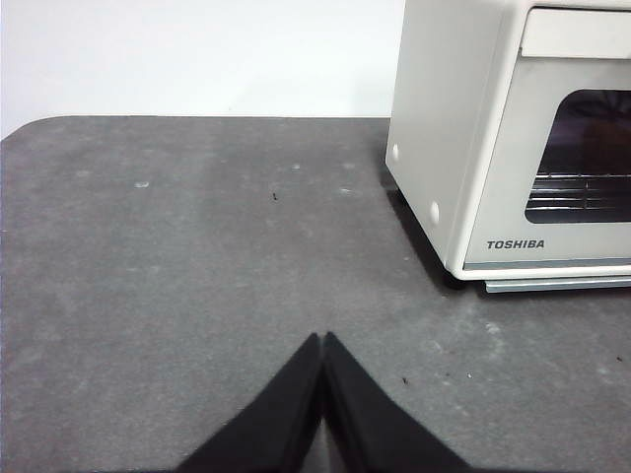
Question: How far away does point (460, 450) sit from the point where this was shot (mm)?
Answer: 237mm

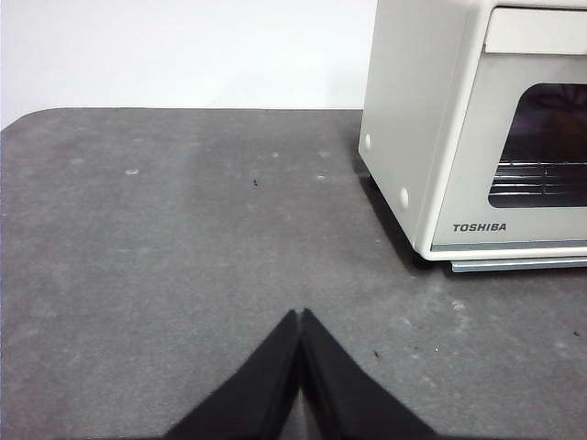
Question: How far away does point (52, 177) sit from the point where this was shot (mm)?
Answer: 476mm

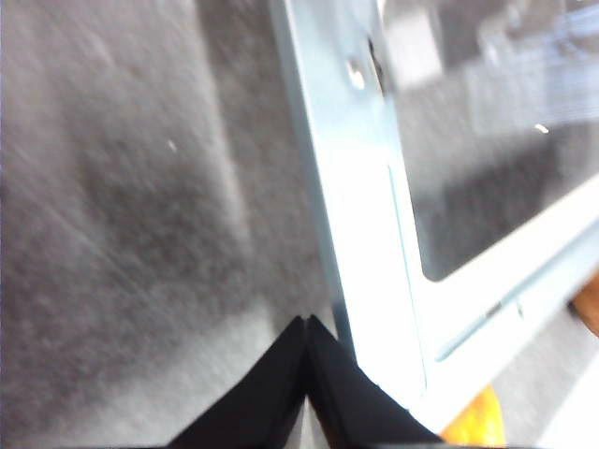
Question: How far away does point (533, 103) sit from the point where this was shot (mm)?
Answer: 255mm

